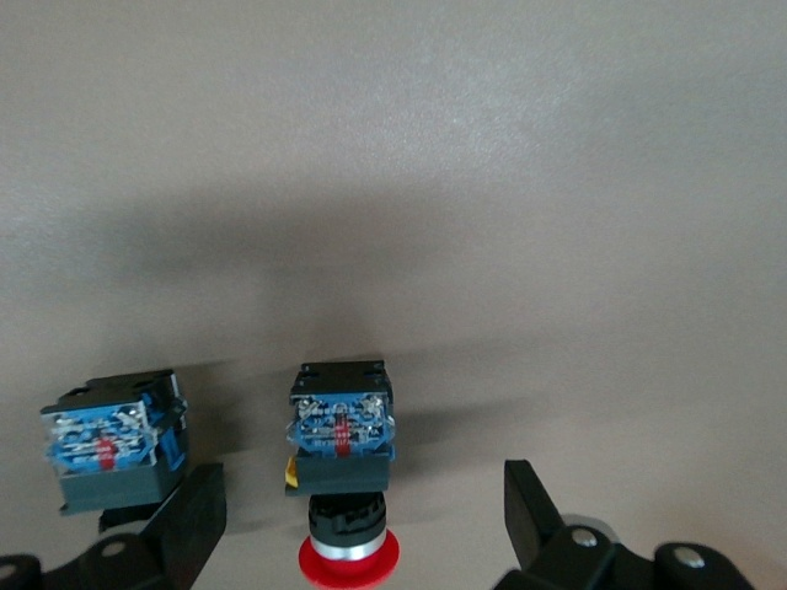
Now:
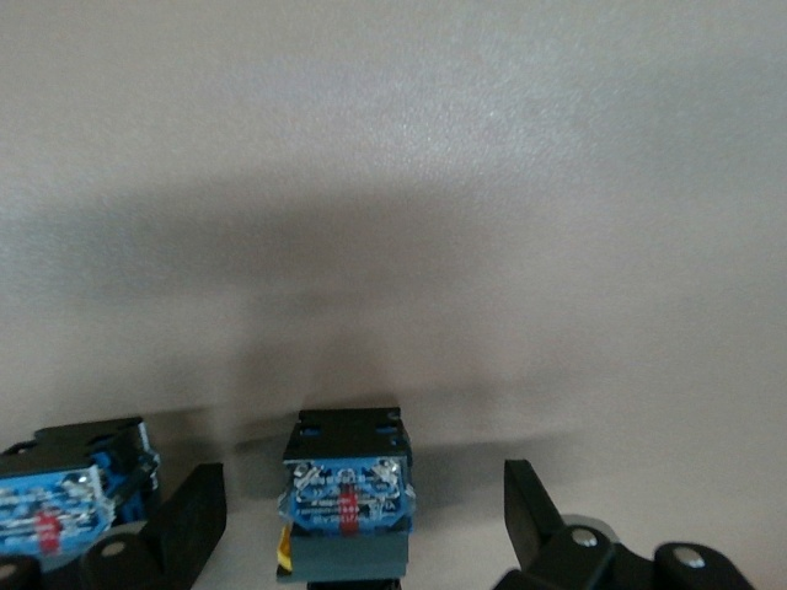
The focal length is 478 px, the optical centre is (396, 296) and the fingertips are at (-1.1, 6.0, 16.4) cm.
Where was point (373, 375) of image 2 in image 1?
[363, 335]
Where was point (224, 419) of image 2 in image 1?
[240, 371]
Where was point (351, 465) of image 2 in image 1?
[344, 400]
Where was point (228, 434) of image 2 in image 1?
[243, 383]
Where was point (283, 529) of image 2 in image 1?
[290, 456]
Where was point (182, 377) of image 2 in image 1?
[205, 337]
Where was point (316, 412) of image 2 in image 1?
[316, 364]
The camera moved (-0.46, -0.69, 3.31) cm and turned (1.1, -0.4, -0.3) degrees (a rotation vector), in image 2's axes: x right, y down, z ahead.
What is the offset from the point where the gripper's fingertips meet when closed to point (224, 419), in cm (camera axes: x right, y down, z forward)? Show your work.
Same point in image 1: (240, 371)
Lens distortion: small
Without the rotation = (240, 371) rotated by (-1.1, 0.4, 0.3) degrees = (243, 379)
Parallax in y = 379 - 419 = -40 px
Pixels from centre = 379 - 296 = 83 px
Depth = (focal length × move down - pixels from centre × move ahead) / parallax = (478 × (-0.69) - 83 × 3.31) / (-40) = (-329.82 - 274.73) / (-40) = -604.55 / (-40) = 15.1 cm
Right of the camera = (x - centre x) × depth / focal length = (224 - 396) × 15.1 / 478 = -5.4 cm
Down from the camera = (y - centre y) × depth / focal length = (419 - 296) × 15.1 / 478 = 3.9 cm
From the fingertips = (right, down, depth) - fingertips = (-5.4, 3.9, 15.1) - (-1.1, 6.0, 16.4) = (-4.3, -2.1, -1.3) cm
Between the fingers? no
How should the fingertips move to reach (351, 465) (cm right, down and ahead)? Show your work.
Same point in image 1: (344, 400)
Lens distortion: small
Without the rotation = (344, 400) rotated by (-1.1, 0.4, 0.3) degrees = (347, 409)
Parallax in y = 409 - 465 = -56 px
Pixels from centre = 409 - 296 = 113 px
Depth = (focal length × move down - pixels from centre × move ahead) / parallax = (478 × (-0.69) - 113 × 3.31) / (-56) = (-329.82 - 374.03) / (-56) = -703.85 / (-56) = 12.6 cm
Right of the camera = (x - centre x) × depth / focal length = (351 - 396) × 12.6 / 478 = -1.2 cm
Down from the camera = (y - centre y) × depth / focal length = (465 - 296) × 12.6 / 478 = 4.5 cm
From the fingertips = (right, down, depth) - fingertips = (-1.2, 4.5, 12.6) - (-1.1, 6.0, 16.4) = (-0.1, -1.5, -3.8) cm
Between the fingers? no
